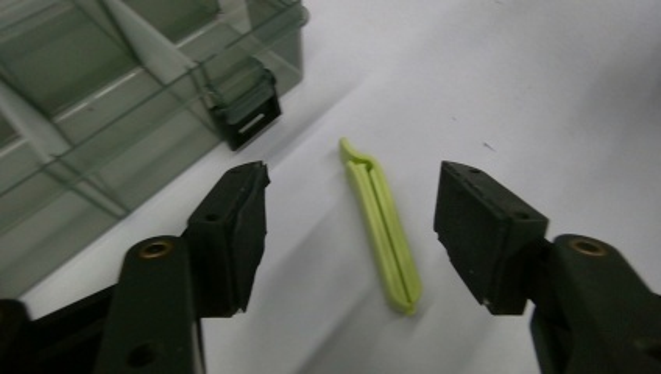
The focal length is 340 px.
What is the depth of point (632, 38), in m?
0.175
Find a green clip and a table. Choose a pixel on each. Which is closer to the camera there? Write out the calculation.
Green clip: pixel (382, 229), depth ~ 11.5 cm
Table: pixel (547, 86), depth ~ 16.0 cm
Compare the depths: 11.5 < 16.0
Closer: green clip
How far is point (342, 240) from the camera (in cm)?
12.5
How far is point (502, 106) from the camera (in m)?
0.154
